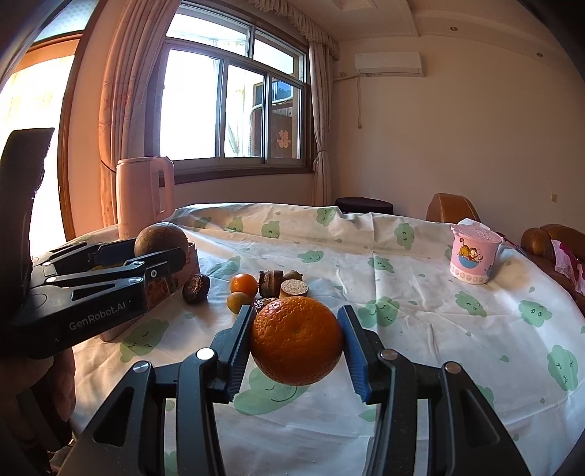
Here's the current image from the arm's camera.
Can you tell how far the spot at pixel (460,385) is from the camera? Estimated at 5.0 cm.
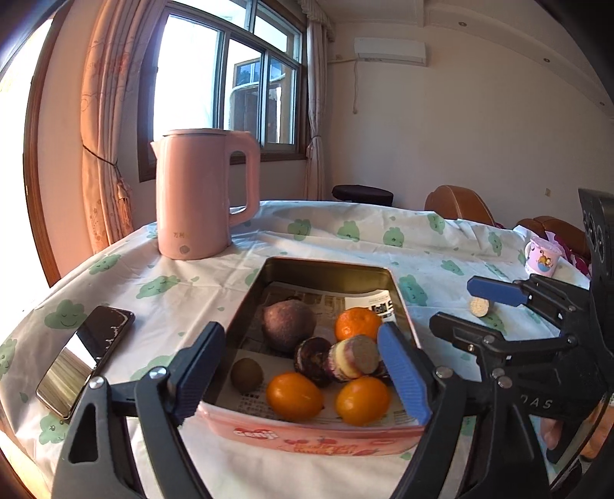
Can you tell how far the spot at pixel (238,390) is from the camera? Estimated at 15.7 cm.
